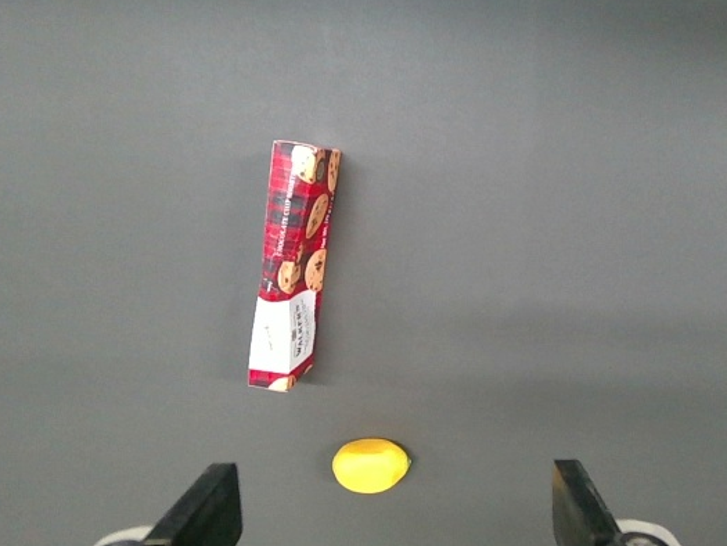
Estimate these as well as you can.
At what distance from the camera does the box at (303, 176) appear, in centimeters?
Roughly 46.7 cm.

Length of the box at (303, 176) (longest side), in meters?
Estimated 0.228 m.

